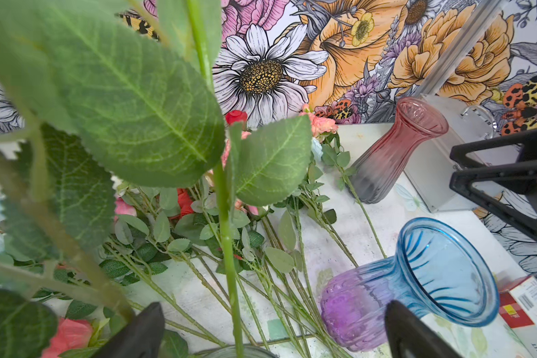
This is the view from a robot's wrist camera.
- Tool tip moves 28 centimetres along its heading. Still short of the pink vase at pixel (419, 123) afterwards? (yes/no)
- Yes
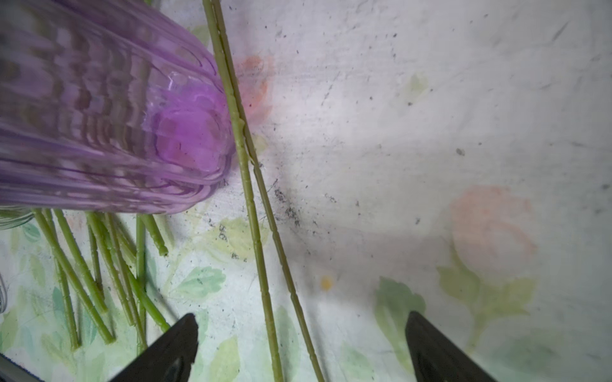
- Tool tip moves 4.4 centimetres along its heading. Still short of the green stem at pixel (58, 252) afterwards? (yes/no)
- Yes
